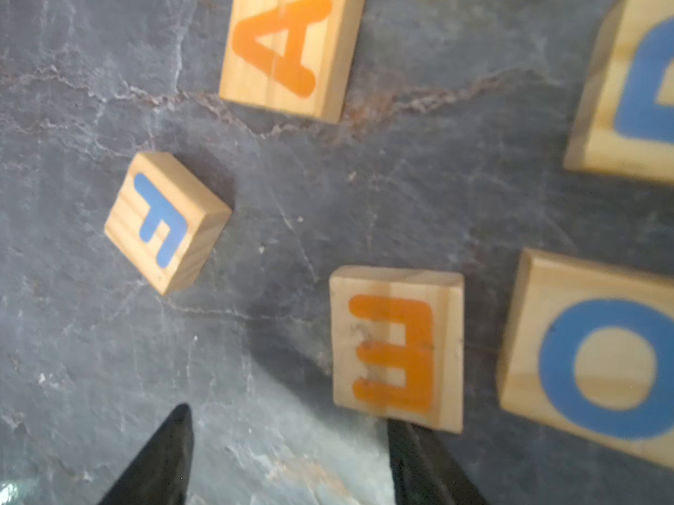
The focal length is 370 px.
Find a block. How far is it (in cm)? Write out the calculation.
Location: (618, 341)
Edge pixels: (586, 438), (637, 272)
Size in pixels = √((637 - 586)² + (438 - 272)²) = 174 px
Physical size ≈ 3.0 cm
Depth = focal length × physical size / size in pixels = 370 × 3.0 / 174 = 6.4 cm
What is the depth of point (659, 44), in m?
0.060
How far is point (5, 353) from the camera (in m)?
0.171
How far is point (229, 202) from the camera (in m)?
0.111
